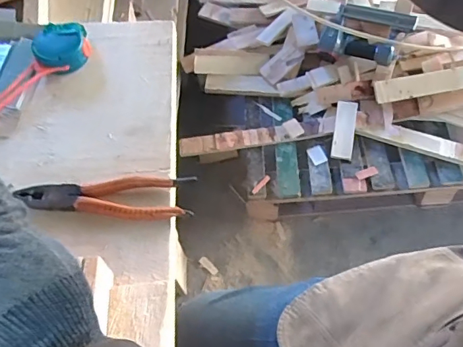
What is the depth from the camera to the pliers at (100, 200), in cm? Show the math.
Opposite edges: (22, 188), (178, 187)
Real size across the line of sight ≈ 17.5 cm
Size in the image = √((178 - 22)² + (188 - 187)²) = 156 px
Focal length ≈ 470 px
Distance = focal length · real size / size in the image = 470 · 17.5 / 156 = 52.7 cm
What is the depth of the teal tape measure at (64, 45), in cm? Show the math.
Opposite edges: (31, 48), (90, 48)
Real size across the line of sight ≈ 7.8 cm
Size in the image = 90 - 31 = 59 px
Distance = focal length · real size / size in the image = 470 · 7.8 / 59 = 62.1 cm
